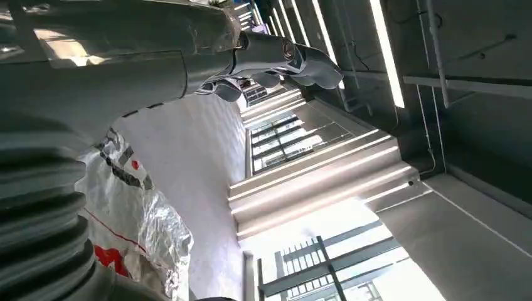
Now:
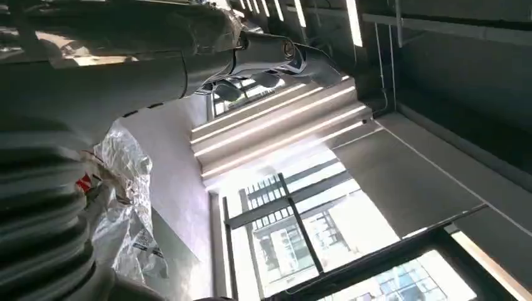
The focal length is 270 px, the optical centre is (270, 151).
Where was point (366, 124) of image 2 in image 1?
[413, 186]
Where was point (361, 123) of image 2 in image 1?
[407, 184]
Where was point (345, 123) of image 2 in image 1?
[389, 184]
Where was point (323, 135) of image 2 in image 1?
[366, 196]
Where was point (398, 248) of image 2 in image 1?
out of view
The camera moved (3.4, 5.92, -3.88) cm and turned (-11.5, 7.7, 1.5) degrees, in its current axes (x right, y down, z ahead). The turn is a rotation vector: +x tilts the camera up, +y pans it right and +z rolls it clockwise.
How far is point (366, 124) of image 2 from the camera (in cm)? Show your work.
Same point in image 1: (413, 186)
Lens distortion: small
Corrected for the turn = (413, 186) rotated by (11.5, -7.7, -1.5) degrees = (369, 128)
Shift in y = 128 − 124 = 4 px, too small to triangulate
Estimated depth ≈ 371.6 cm
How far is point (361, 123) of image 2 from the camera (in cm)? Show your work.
Same point in image 1: (407, 184)
Lens distortion: small
Corrected for the turn = (407, 184) rotated by (11.5, -7.7, -1.5) degrees = (364, 126)
Shift in x = 364 − 361 = 3 px, too small to triangulate
Estimated depth ≈ 373.0 cm
